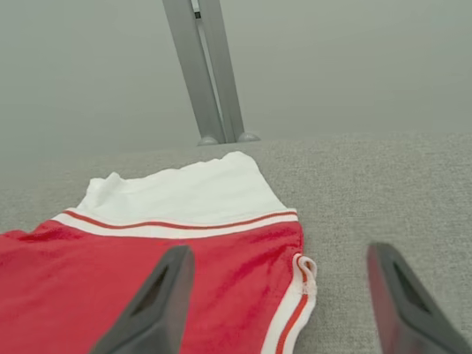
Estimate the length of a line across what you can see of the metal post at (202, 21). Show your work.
True size ≈ 7.8 cm
Opposite edges: (169, 30), (222, 17)
Size in the image = √((222 − 169)² + (30 − 17)²) = 55 px
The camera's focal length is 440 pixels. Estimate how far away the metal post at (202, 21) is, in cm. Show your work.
Distance = focal length × true size / size in the image = 440 × 7.8 / 55 = 62.4 cm
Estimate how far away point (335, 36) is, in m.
0.597
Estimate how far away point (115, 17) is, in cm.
61.7
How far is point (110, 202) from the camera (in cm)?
31.9
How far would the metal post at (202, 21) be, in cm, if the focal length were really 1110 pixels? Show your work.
Distance = focal length × true size / size in the image = 1110 × 7.8 / 55 = 157.4 cm
